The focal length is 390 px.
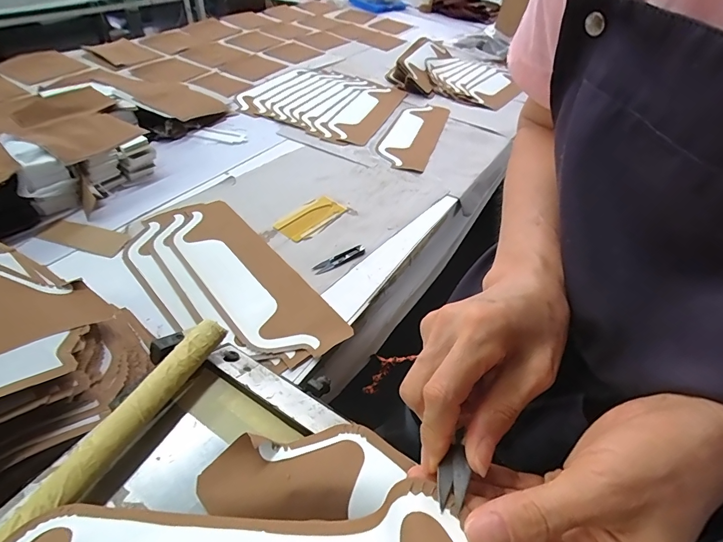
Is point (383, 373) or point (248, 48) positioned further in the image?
point (248, 48)

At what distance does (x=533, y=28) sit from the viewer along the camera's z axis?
301 millimetres

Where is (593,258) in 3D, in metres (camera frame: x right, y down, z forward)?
(0.136, -0.007, 0.226)

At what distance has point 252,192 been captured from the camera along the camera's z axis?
82.0 centimetres

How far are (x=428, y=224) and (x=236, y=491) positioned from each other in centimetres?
57.7

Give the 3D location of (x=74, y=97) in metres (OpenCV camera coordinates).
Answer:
(-0.661, -0.401, 0.890)

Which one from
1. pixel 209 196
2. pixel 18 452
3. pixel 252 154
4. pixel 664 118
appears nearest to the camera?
pixel 664 118

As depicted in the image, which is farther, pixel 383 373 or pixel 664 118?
pixel 383 373

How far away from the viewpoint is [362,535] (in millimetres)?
226

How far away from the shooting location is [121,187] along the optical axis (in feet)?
2.577

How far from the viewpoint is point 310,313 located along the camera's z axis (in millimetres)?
578

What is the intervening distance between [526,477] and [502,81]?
1.583m

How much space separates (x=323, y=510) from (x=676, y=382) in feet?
0.773

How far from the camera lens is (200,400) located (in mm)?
347

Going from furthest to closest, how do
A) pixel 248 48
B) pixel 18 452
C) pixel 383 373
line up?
pixel 248 48, pixel 383 373, pixel 18 452

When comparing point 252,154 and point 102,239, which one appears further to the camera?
point 252,154

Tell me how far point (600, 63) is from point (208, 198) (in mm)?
724

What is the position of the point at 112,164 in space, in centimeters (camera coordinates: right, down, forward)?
(-48.5, -20.8, 75.1)

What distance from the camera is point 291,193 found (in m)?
0.824

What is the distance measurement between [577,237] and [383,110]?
1053 mm

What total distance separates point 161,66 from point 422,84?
87.3cm

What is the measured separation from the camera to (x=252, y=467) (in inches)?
12.02

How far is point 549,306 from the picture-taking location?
0.220 metres
